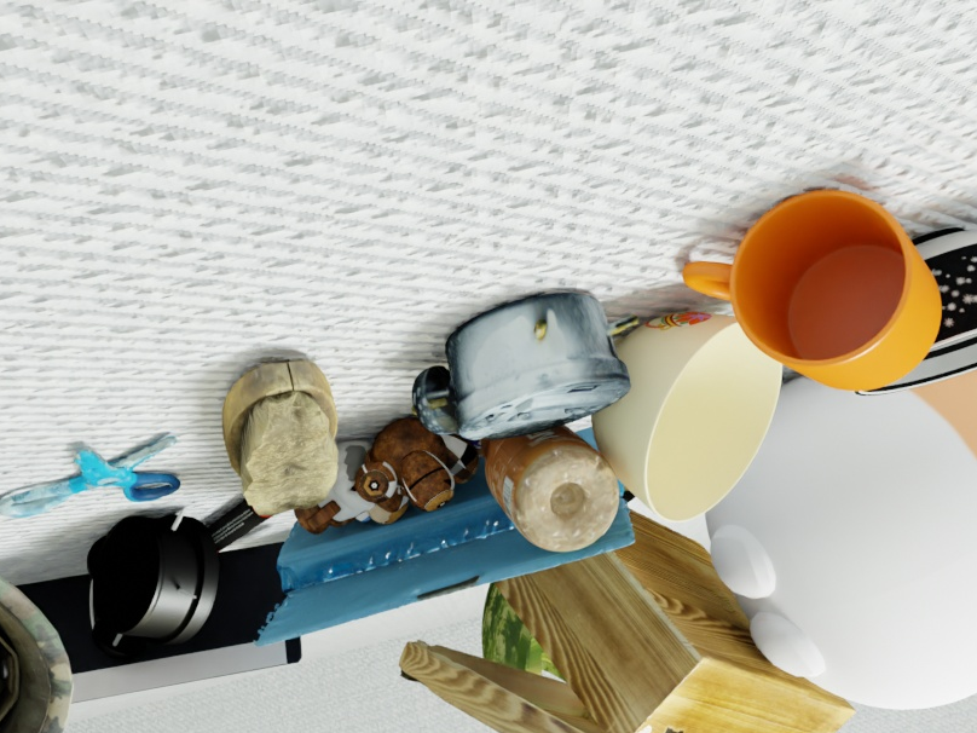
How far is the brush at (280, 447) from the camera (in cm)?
58.7
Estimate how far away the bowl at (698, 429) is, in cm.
61.8
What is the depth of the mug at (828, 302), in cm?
52.4
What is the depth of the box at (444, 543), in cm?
69.7
